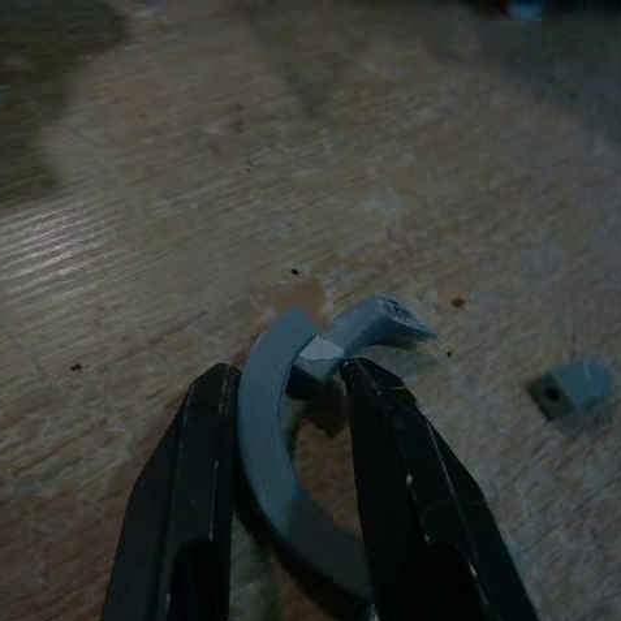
- Looking at the small grey block, how wide is it?
- ~12 mm
- how long is the small grey block actually, not in the image
- ~18 mm
- How far away does the small grey block sit from the point where this was shot?
- ~123 mm
